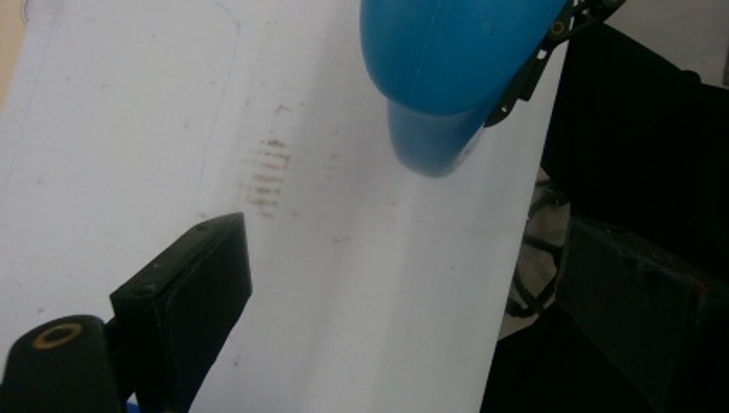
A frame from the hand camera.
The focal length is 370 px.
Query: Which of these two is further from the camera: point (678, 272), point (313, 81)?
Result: point (313, 81)
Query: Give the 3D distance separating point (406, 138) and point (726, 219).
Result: 0.346 m
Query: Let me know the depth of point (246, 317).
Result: 0.339 m
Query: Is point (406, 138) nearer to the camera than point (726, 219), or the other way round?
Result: point (406, 138)
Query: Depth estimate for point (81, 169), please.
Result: 0.348 m
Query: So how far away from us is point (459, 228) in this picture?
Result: 0.340 m
